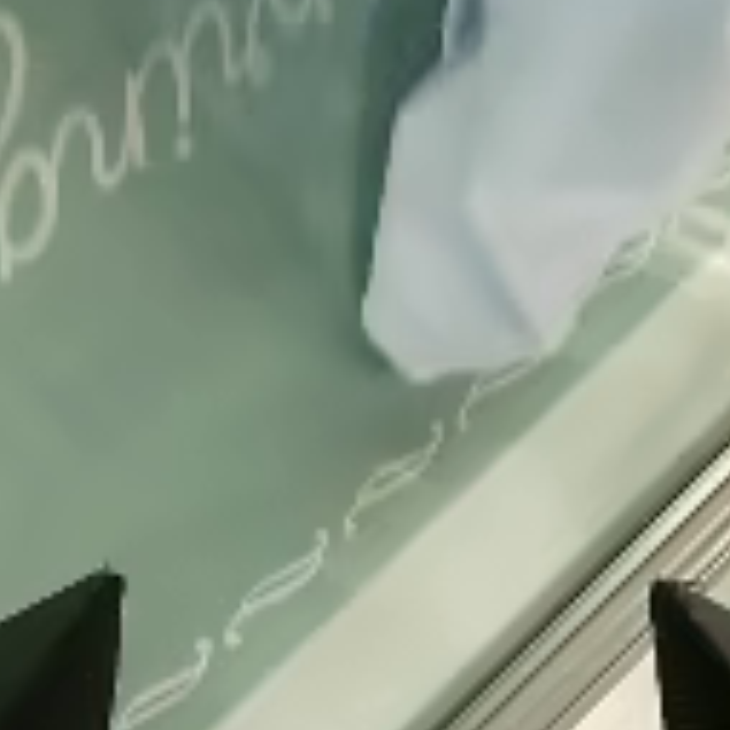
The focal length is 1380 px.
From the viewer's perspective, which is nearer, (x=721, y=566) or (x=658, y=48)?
(x=658, y=48)

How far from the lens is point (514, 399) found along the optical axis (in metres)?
0.318

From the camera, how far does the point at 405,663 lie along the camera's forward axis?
332mm

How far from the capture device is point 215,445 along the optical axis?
278mm

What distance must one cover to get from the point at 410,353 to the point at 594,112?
66 mm

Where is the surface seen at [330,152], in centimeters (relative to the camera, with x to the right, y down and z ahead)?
(-0.7, -4.1, 26.7)

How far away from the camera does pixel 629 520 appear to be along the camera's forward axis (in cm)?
35.9

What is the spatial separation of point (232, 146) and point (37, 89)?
0.038 meters

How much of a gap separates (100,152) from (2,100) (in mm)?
19

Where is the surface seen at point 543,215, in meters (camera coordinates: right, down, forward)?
(0.039, -0.033, 0.303)

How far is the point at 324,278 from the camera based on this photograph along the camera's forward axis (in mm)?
277

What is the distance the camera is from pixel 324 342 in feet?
0.929

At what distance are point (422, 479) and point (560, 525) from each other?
0.050 meters

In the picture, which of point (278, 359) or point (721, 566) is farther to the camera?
point (721, 566)

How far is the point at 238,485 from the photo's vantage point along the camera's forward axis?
28.4 centimetres

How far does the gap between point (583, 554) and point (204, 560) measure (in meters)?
0.113

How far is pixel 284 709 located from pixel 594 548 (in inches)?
3.67

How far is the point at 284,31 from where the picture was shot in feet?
0.829

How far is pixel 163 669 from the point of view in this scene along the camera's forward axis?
0.292m

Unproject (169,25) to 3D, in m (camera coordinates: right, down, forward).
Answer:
(-0.034, -0.058, 0.241)

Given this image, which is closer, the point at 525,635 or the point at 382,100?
the point at 382,100
